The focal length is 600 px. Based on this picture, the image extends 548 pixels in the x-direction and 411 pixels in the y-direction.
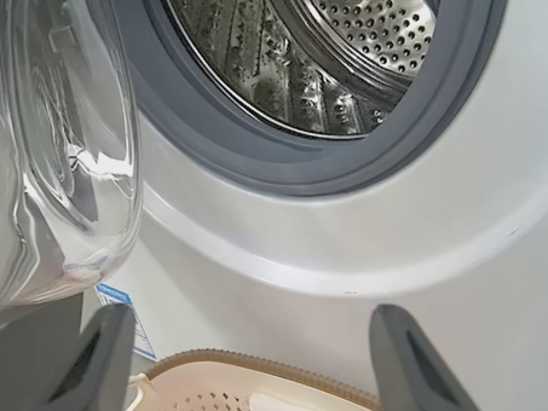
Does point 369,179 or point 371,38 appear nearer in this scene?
point 369,179

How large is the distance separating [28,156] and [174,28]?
325 mm

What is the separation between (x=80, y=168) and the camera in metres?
0.323

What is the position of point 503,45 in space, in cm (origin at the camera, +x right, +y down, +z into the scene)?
(12.3, -8.5, 33.8)

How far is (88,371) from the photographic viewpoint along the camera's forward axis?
0.087 metres

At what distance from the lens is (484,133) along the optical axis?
1.207 feet

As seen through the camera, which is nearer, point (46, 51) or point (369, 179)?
point (46, 51)

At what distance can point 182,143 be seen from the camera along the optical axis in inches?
20.56

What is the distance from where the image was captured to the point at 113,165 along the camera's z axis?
347 millimetres

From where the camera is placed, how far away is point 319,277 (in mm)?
500

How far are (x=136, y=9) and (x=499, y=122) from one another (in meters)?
0.333

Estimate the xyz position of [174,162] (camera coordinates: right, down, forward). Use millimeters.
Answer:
(-92, -38, 544)

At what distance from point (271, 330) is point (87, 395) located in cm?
48.6

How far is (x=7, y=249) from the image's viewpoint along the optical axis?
27.1cm

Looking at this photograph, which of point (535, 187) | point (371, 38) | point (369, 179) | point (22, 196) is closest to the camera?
point (22, 196)

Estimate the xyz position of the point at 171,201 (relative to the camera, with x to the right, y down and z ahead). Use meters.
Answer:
(-0.101, -0.003, 0.575)

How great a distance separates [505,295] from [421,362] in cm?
32.4

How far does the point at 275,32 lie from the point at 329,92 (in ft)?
0.345

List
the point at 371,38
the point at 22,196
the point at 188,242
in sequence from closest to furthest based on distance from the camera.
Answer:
the point at 22,196 → the point at 188,242 → the point at 371,38

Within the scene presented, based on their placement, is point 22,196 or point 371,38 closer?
point 22,196

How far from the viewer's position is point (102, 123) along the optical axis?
34.8 centimetres

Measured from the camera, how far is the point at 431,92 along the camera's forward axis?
369 mm

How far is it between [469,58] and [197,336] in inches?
16.59
